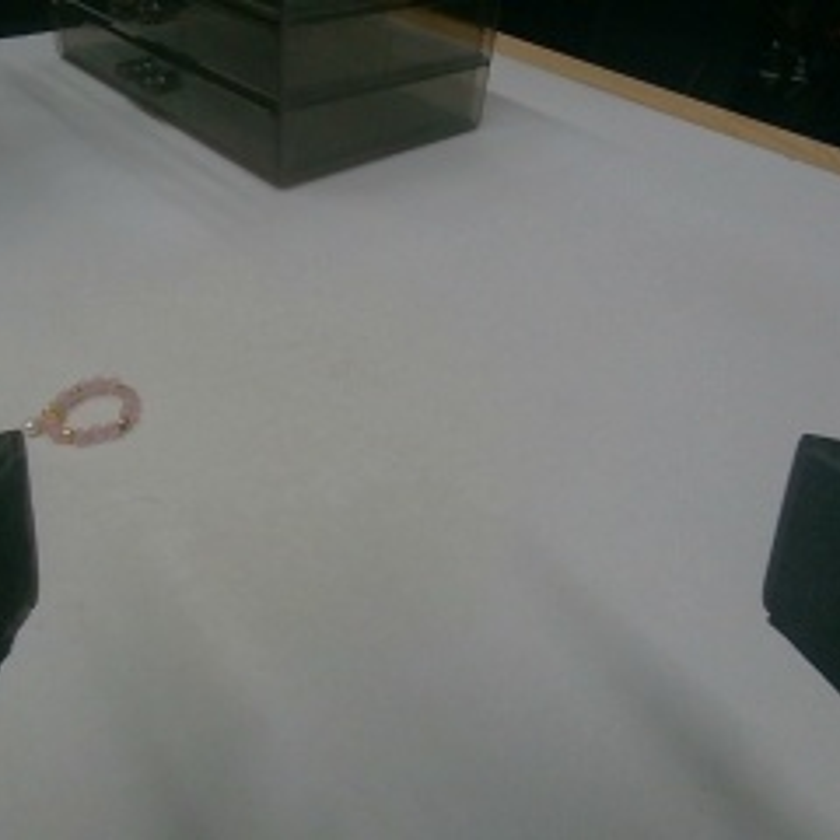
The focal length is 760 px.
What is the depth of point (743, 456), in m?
0.22
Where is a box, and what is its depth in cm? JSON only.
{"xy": [281, 68], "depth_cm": 30.4}
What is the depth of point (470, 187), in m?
0.35
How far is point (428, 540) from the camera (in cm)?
19.4
